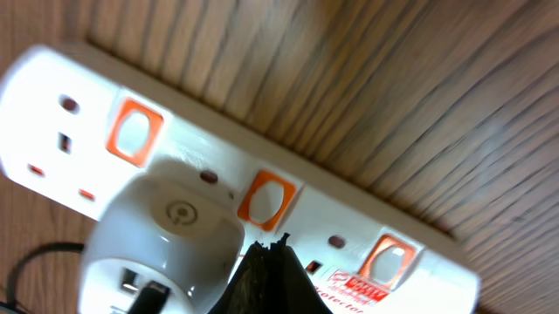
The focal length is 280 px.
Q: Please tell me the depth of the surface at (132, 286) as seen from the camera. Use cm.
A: 8.8 centimeters from the camera.
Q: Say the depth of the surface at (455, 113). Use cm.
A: Close to 10.3 centimeters.
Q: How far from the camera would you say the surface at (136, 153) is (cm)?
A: Roughly 10.4 centimeters from the viewpoint.
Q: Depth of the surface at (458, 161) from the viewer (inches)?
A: Depth: 4.4 inches.
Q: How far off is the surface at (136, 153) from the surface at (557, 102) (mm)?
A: About 149 millimeters apart.
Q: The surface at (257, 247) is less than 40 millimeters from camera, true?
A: no
